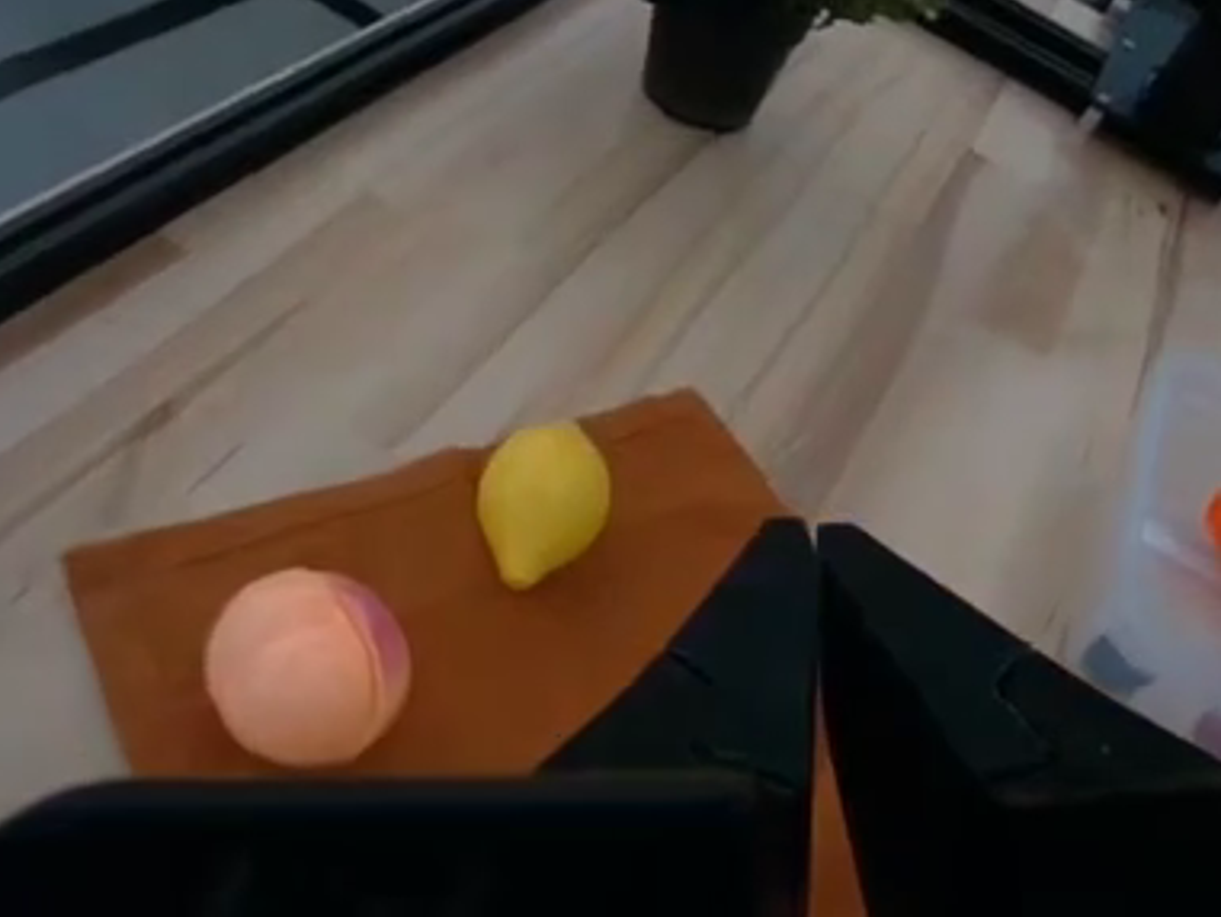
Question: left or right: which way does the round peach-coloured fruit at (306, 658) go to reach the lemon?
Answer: right

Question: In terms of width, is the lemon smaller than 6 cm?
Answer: yes

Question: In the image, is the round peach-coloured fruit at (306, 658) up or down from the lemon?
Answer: down

